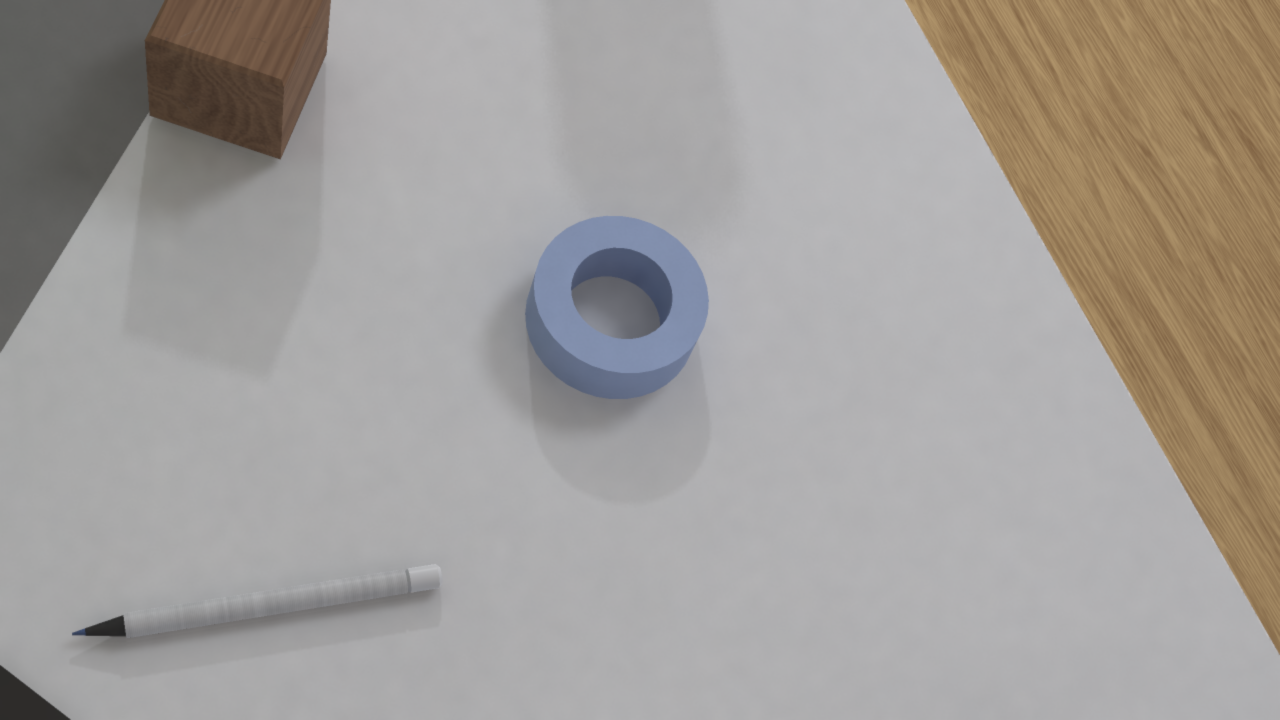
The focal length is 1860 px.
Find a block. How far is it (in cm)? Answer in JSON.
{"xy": [236, 67], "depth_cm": 55.5}
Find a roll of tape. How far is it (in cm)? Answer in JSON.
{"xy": [631, 262], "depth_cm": 58.9}
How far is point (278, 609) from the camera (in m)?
0.524
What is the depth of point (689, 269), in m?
0.584
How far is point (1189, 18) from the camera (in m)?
1.673
